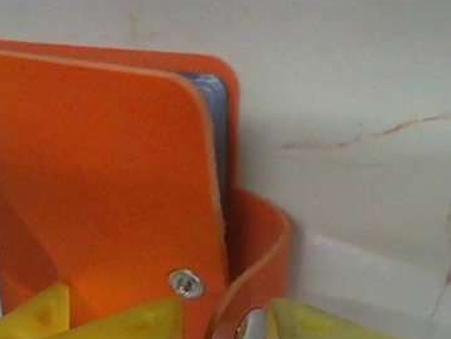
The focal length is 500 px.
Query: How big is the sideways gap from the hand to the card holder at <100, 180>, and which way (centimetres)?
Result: 2.8 centimetres to the left
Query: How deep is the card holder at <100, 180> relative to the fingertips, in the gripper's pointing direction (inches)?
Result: About 1.0 inches
